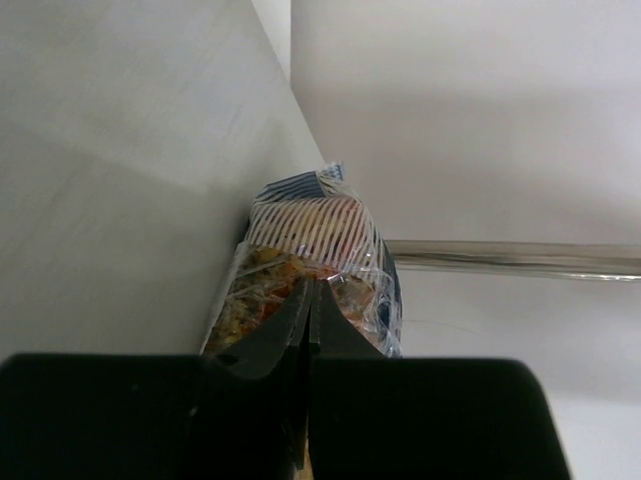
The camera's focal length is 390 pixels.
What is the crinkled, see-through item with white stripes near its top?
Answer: It is a clear plastic bag of food with white stripes printed on it.
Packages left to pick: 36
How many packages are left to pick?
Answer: There are 36 packages left to pick.
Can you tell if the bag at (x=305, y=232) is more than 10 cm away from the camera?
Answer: Yes.
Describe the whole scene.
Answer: A striped plastic package of food sits against a plain pale surface, with dark gripper fingers in front of it. A shiny metal bar runs off to the right across a whitish background.
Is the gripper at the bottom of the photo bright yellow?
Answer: No, the gripper at the bottom is black.
